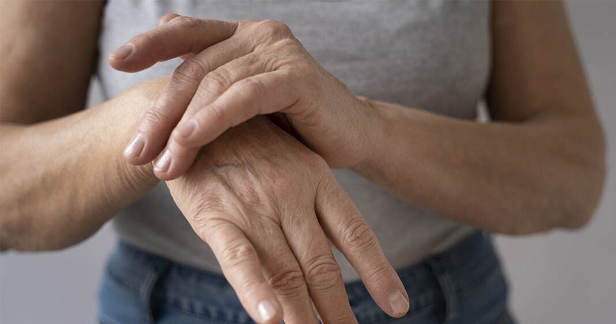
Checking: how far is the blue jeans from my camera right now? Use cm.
About 62.4 centimetres.
